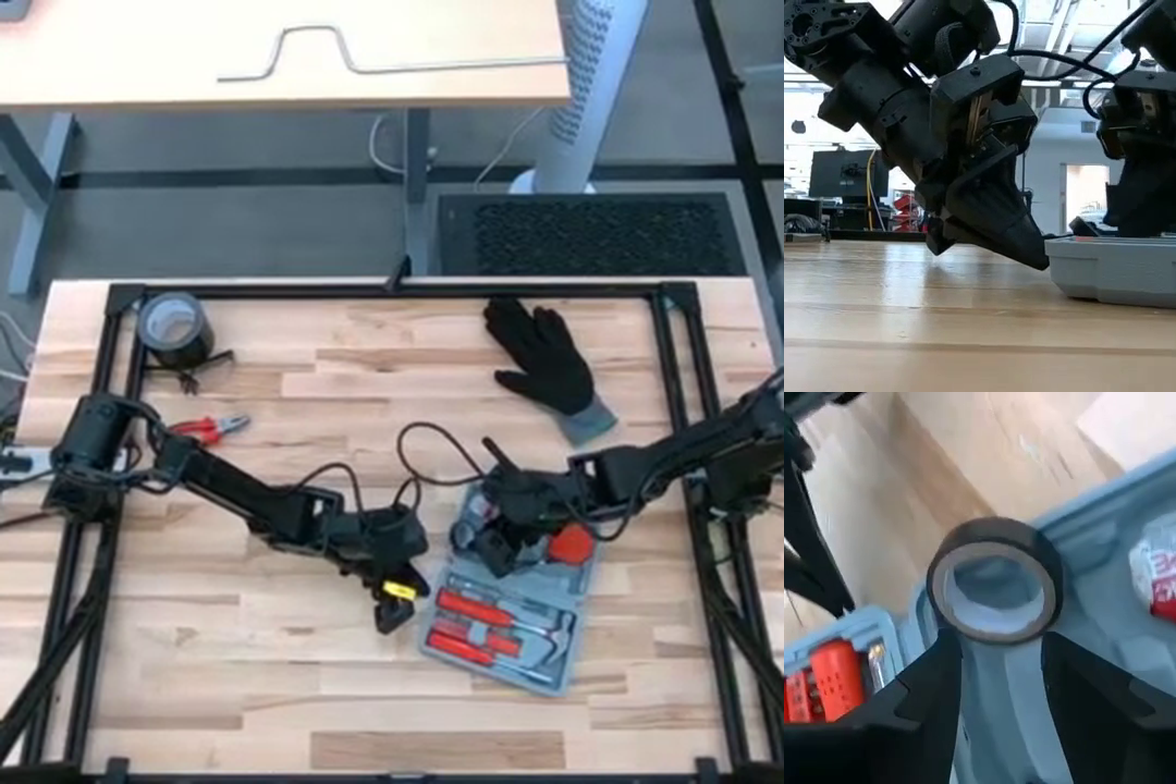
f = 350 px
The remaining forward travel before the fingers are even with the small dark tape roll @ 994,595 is 20 millimeters.
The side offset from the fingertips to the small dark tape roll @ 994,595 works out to 3 millimeters to the left.
